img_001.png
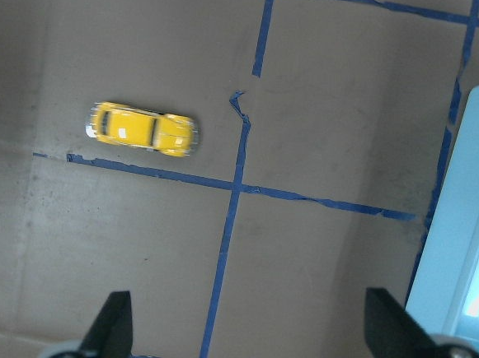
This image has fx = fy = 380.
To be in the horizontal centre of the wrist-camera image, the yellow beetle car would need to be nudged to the right.
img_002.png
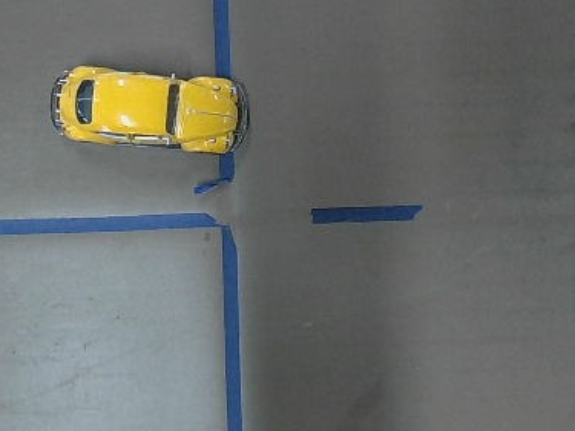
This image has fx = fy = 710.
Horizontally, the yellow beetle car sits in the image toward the left.
